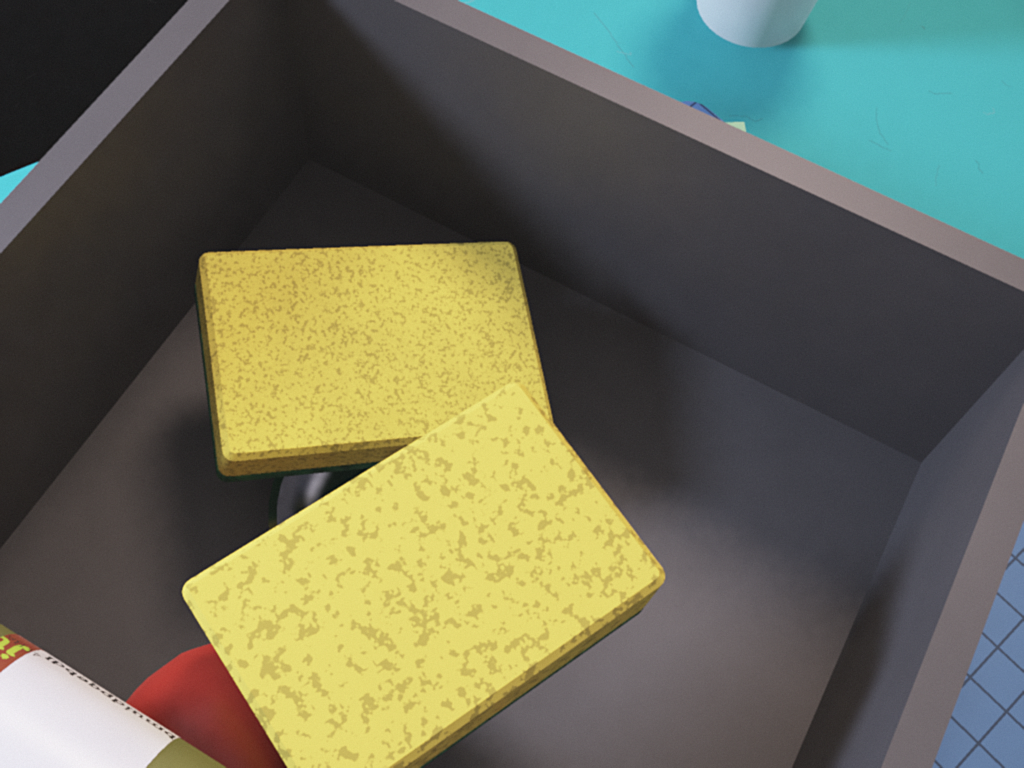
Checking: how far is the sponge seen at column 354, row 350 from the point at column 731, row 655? 0.17 metres
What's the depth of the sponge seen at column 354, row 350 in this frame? 0.41 metres, roughly.
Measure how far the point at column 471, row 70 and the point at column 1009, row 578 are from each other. Approximately 0.27 metres.
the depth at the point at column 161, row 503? I'd say 0.44 metres.
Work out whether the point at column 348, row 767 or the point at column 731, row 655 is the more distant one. The point at column 731, row 655 is farther.
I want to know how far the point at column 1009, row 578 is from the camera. 0.45 metres from the camera.
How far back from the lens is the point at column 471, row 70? Close to 0.41 metres.
